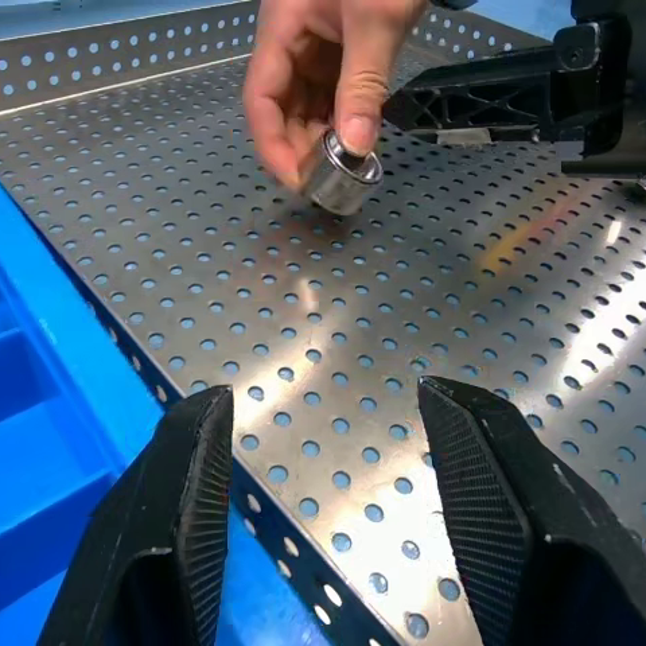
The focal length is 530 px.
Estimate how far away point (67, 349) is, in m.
0.125
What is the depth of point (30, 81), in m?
0.348
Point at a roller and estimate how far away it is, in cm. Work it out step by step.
Location: (339, 171)
Opposite edges: (311, 159), (368, 192)
Apparent size = sqrt((368 - 311)**2 + (192 - 159)**2) = 66 px
Real size ~ 3.2 cm
Depth = focal length * real size / apparent size = 530 * 3.2 / 66 = 25.7 cm
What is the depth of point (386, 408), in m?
0.212
